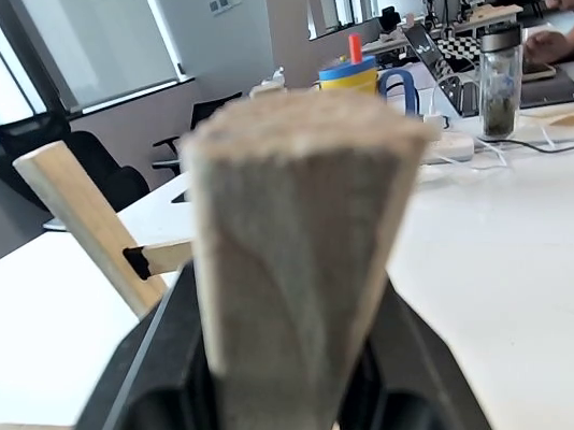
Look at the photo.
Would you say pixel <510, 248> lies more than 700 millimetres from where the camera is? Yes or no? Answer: No.
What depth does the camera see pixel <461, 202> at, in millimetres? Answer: 468 millimetres.
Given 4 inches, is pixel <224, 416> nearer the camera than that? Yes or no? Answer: Yes.
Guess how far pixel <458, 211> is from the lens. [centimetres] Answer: 44.9 centimetres.
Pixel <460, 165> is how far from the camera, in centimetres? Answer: 56.8 centimetres.
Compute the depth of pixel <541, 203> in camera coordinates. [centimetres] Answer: 42.7 centimetres.
